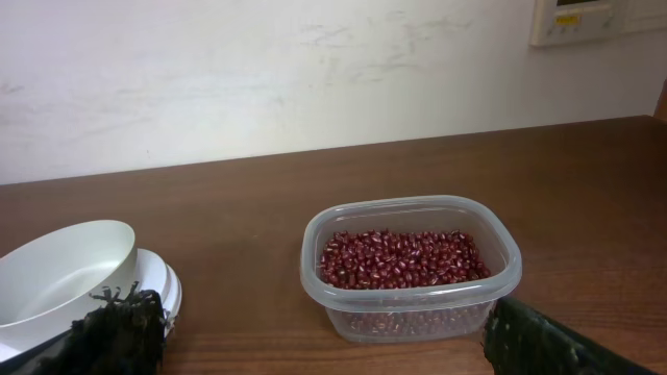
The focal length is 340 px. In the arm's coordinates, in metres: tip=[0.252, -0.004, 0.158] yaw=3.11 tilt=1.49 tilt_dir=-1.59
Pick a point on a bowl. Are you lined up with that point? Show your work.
Bowl: at (441, 311)
Going straight down, the gripper lands: below the picture
Offset right in the picture ≈ 0.062 m
Offset up in the picture ≈ 0.101 m
Picture right, in the arm's axes = (cos(yaw), sin(yaw)) = (cos(3.11), sin(3.11)) = (-1.000, 0.032)
Picture up, in the arm's axes = (-sin(yaw), cos(yaw)) = (-0.032, -1.000)
Move = offset right × picture right + offset up × picture up = 0.062 × (-1.000, 0.032) + 0.101 × (-0.032, -1.000) = (-0.065, -0.099) m
Target = tip + move = (0.252, -0.004) + (-0.065, -0.099) = (0.187, -0.103) m
Distance to move = √((-0.065)² + (-0.099)²) = 0.118 m
Lined up (within 0.02 m)? 0.118 ≥ 0.02, so no
